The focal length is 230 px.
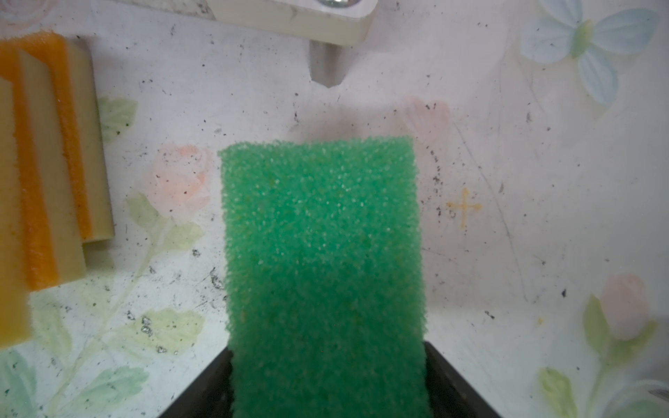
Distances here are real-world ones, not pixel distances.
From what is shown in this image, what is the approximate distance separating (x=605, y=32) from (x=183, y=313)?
36.5 centimetres

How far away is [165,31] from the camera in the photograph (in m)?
0.159

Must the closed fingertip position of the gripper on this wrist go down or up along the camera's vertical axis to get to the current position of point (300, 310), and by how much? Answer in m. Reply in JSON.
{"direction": "up", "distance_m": 0.023}

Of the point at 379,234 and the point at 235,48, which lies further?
the point at 235,48

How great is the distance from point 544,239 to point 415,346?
0.165 m

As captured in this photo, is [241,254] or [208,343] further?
[208,343]

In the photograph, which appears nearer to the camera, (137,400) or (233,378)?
(233,378)

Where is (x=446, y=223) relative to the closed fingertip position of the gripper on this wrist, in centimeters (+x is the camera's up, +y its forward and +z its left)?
(4.9, 7.4, -8.7)

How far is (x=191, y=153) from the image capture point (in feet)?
0.519

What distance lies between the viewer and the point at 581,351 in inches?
6.81

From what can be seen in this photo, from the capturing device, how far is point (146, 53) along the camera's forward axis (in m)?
0.158

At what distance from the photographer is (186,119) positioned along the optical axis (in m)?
0.159

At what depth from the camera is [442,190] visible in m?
0.169

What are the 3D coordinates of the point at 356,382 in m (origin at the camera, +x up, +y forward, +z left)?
(-0.049, 0.076, -0.009)

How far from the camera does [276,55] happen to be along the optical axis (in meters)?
0.164

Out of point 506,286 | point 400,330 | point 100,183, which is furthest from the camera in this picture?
point 506,286

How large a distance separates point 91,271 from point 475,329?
0.264 meters

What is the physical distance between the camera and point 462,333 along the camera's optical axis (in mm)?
167

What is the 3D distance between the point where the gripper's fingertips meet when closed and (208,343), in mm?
103

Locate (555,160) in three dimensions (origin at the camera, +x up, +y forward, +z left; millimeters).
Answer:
(43, 176, -171)

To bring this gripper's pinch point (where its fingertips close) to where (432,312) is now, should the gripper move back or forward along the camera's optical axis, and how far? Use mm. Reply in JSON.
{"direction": "forward", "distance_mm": 72}

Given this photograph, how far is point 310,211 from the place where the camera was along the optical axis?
0.076m

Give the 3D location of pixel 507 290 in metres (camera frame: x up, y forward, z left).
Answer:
(-0.047, 0.170, -0.131)

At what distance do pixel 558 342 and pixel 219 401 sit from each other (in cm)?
22.9

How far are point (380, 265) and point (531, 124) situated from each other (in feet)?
0.610

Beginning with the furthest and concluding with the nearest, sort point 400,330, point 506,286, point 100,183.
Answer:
point 506,286
point 100,183
point 400,330

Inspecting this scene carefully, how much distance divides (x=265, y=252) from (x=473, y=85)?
191mm
